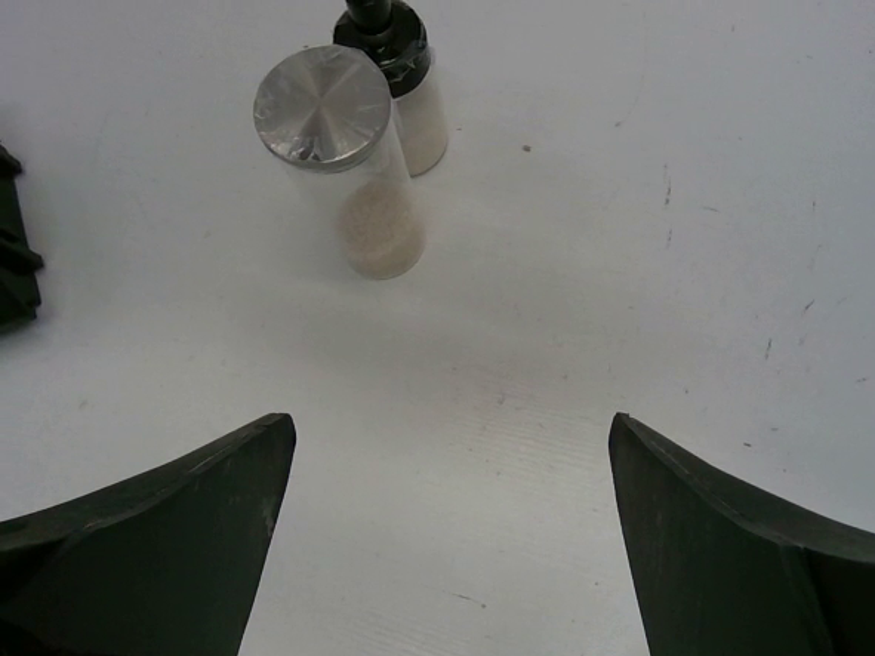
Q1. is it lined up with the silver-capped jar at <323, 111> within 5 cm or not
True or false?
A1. False

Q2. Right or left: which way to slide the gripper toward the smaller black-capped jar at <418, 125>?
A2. Left

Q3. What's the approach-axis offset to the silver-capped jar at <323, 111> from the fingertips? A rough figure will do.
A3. 19 cm

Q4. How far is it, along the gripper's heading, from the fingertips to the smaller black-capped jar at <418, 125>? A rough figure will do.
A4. 29 cm

